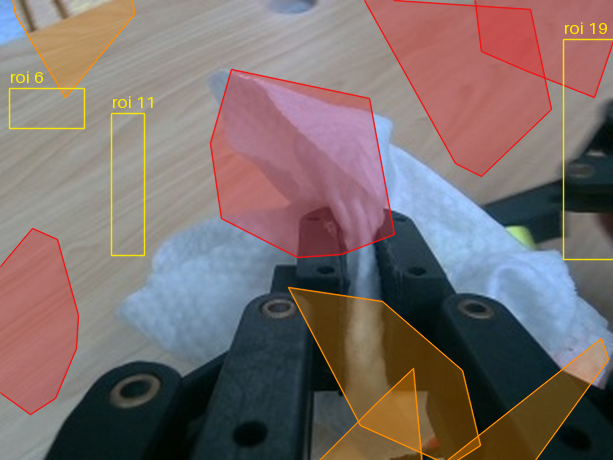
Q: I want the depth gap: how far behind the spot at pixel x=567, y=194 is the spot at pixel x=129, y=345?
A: 71 mm
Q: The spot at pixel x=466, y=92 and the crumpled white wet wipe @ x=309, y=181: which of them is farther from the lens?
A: the spot at pixel x=466, y=92
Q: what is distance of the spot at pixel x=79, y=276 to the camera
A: 212 mm
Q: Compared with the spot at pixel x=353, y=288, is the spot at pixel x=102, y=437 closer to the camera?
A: yep
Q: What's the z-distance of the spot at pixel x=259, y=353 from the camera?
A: 61 mm
